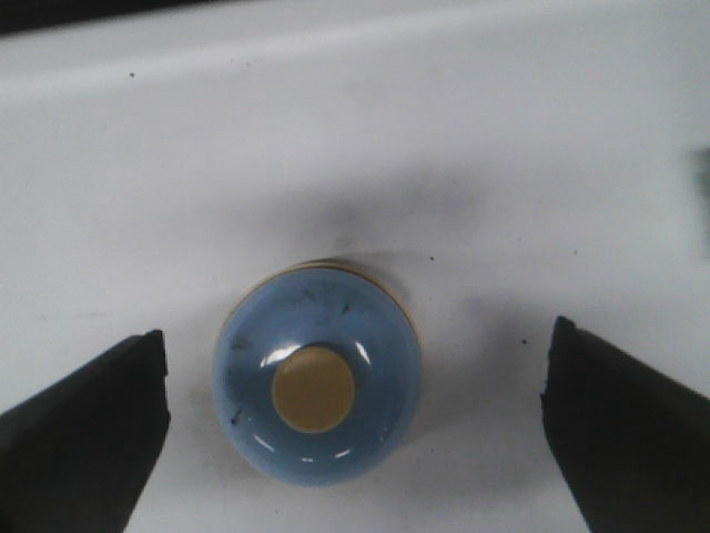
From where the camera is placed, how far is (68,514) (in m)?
0.072

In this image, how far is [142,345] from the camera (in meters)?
0.096

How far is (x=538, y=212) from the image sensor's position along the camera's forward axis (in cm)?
18.2

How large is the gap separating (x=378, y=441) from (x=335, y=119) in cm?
10.2

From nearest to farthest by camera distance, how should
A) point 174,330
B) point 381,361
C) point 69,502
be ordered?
point 69,502, point 381,361, point 174,330

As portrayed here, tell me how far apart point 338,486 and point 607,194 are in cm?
13.0

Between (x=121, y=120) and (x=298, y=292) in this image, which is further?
(x=121, y=120)

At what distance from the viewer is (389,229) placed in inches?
7.08

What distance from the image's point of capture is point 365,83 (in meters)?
0.183

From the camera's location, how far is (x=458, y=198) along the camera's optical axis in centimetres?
18.2

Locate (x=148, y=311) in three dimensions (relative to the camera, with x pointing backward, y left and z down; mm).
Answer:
(-174, 66, 22)

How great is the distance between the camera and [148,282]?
174 millimetres

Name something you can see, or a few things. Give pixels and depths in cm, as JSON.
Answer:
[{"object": "table", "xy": [334, 146], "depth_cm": 18.1}, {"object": "bell", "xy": [318, 386], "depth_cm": 13.5}]

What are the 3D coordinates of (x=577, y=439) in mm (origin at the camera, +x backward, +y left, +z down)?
(-91, -37, 33)

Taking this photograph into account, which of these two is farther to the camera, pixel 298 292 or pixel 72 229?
pixel 72 229

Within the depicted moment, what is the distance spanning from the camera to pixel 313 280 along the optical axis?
15.0 cm

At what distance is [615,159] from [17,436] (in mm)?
183

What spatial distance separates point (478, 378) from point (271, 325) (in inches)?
2.92
